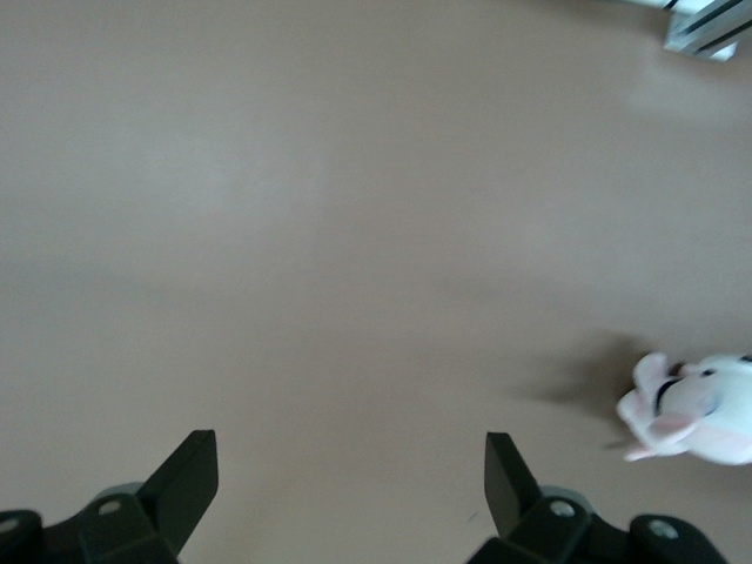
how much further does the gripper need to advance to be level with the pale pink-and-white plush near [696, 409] 28.1 centimetres.
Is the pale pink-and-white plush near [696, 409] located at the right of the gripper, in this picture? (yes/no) Yes.
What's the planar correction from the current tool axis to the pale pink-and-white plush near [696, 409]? Right 32.6 centimetres / down 8.5 centimetres.
